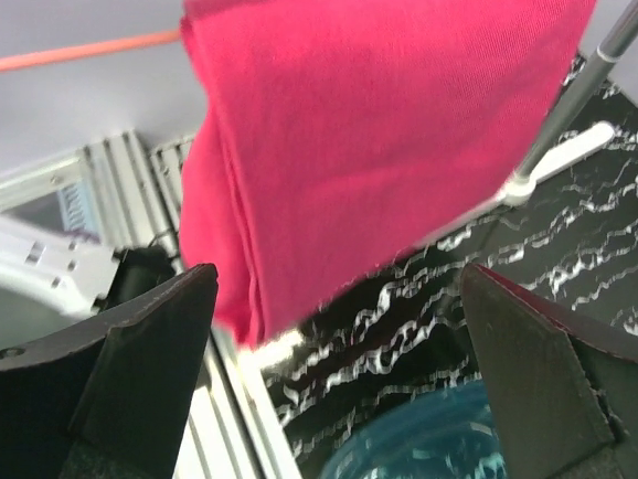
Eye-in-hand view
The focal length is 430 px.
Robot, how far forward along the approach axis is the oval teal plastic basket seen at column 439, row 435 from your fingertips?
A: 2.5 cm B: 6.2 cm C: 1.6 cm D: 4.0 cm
D
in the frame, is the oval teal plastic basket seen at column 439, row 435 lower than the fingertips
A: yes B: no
A
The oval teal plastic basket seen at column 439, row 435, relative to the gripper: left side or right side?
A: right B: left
A
